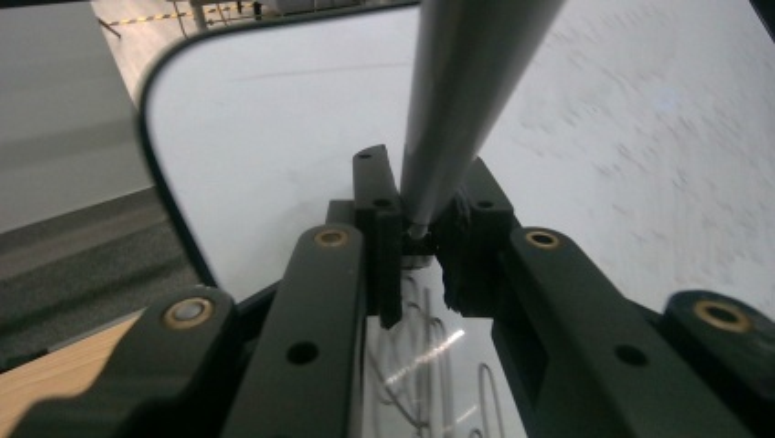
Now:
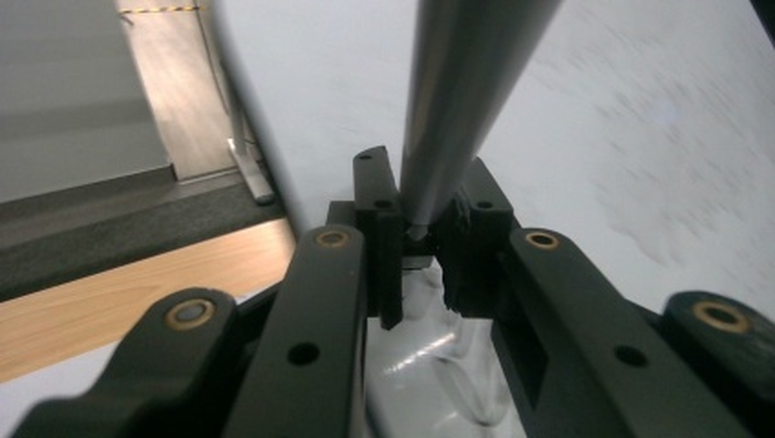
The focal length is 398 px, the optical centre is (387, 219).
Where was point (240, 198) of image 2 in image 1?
hidden
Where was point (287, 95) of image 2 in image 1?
[241, 227]
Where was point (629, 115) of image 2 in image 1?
[630, 167]
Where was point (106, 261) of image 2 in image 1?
[111, 284]
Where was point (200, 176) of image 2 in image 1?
hidden
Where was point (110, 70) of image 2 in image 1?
[98, 91]
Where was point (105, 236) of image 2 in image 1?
[107, 258]
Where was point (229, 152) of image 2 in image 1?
hidden
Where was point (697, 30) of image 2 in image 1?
[698, 50]
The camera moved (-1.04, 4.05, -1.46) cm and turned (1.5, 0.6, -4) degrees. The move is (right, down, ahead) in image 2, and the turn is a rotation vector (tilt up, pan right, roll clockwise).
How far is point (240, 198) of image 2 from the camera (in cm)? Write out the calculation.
In image 1: hidden, so can't triangulate
Depth by eye ≈ 145.4 cm
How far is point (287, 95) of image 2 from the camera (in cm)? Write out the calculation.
In image 1: (241, 227)
Lens distortion: small
Corrected for the turn = (241, 227) rotated by (-1.5, -0.6, 4) degrees = (236, 227)
Disparity in y = 227 − 95 = 132 px
Pixels from centre = 227 − 219 = 8 px
Depth = (focal length × move down − pixels from centre × move ahead) / disparity = (398 × 4.05 − 8 × (-1.46)) / 132 = (1611.9 − (-11.68)) / 132 = 1623.58 / 132 = 12.3 cm
